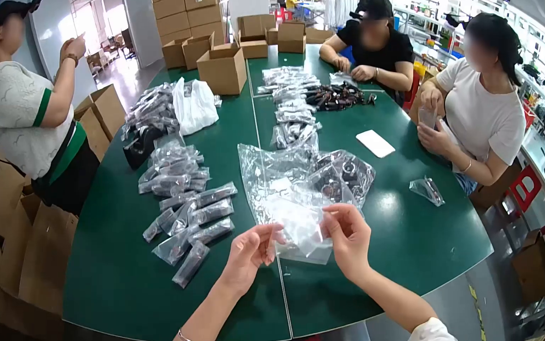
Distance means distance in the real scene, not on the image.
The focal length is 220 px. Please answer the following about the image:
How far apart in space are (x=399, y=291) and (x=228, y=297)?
0.279 metres

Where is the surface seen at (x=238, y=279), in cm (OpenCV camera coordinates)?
(-5.4, 16.6, 30.2)

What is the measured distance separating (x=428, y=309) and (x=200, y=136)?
0.768m

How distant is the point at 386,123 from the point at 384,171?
0.805 ft

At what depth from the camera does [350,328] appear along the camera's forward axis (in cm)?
39.4

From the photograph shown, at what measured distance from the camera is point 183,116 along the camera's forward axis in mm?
659

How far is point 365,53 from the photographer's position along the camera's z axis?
1.022m

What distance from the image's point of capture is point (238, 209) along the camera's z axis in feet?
1.548

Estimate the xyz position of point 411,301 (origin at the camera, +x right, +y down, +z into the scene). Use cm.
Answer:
(23.4, 21.1, 25.6)

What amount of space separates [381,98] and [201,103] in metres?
0.691

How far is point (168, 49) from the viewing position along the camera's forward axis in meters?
1.078

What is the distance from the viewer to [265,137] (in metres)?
0.644

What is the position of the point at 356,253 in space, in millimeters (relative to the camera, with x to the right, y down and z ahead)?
(125, 121, 287)

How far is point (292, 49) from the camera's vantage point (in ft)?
3.926

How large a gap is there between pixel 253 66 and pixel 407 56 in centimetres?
83.2

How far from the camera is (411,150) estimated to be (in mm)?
590

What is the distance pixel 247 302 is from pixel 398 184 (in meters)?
0.459

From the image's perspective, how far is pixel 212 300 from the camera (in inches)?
11.31
